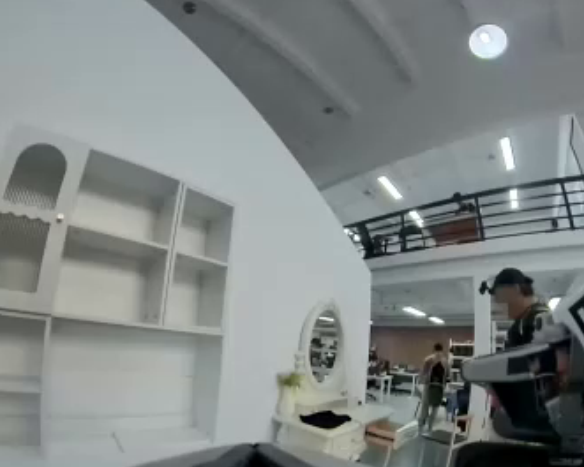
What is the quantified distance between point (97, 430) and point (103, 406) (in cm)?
11.0

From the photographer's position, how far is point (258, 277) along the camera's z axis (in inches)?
62.99

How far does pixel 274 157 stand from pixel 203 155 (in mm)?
628

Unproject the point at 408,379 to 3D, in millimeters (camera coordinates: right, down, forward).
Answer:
(3180, 3586, 6047)

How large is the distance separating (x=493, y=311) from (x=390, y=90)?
3971mm

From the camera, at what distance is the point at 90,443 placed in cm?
61.7

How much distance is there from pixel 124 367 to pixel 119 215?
0.692 m

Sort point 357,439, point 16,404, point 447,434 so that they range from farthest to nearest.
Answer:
point 447,434, point 357,439, point 16,404

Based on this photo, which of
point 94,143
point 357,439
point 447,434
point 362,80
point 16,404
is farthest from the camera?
point 362,80

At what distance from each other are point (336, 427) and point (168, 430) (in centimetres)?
95.0

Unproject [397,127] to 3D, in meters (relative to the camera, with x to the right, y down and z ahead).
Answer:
(2.011, -2.074, 5.186)

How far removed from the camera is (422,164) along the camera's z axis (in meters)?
5.598

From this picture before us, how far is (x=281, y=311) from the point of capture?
1.680m

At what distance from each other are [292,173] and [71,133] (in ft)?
4.865

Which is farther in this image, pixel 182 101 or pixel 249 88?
pixel 249 88

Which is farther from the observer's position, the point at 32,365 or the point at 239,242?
the point at 239,242

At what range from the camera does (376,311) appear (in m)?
6.323

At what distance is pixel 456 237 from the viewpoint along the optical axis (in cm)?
430.9

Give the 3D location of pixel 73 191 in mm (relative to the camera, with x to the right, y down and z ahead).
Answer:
(-731, -195, 765)

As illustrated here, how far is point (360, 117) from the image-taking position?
17.271ft

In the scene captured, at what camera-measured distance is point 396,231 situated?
16.372 ft

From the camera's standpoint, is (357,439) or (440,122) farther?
(440,122)

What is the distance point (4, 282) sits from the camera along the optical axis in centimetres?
53.5
